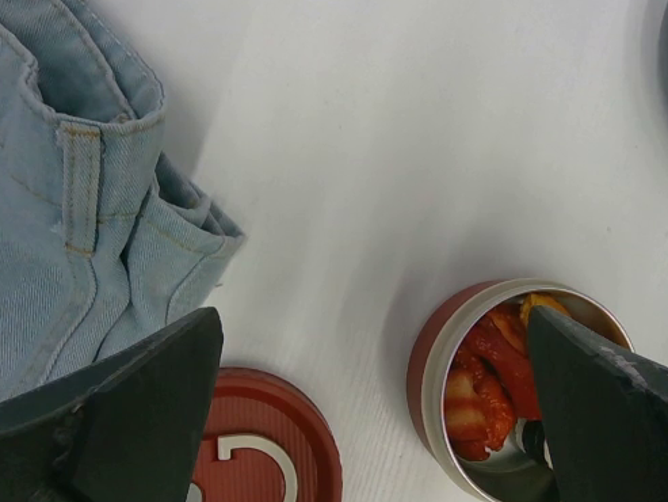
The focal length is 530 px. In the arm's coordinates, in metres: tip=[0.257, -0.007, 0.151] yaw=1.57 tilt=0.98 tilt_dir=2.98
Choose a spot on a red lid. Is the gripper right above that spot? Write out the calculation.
Red lid: pixel (264, 495)
Spot straight below the gripper: (314, 307)
Gap right in the picture ≈ -0.025 m
Gap up in the picture ≈ -0.092 m
Picture right, in the arm's axes = (cos(yaw), sin(yaw)) = (cos(1.57), sin(1.57)) = (0.001, 1.000)
Picture up, in the arm's axes = (-sin(yaw), cos(yaw)) = (-1.000, 0.001)
Move = gap right × picture right + gap up × picture up = -0.025 × (0.001, 1.000) + (-0.092) × (-1.000, 0.001) = (0.092, -0.025) m
New position = tip + move = (0.257, -0.007) + (0.092, -0.025) = (0.349, -0.032) m
Distance to move = √(0.092² + (-0.025)²) = 0.095 m
Lined up (within 0.02 m)? 0.095 ≥ 0.02, so no
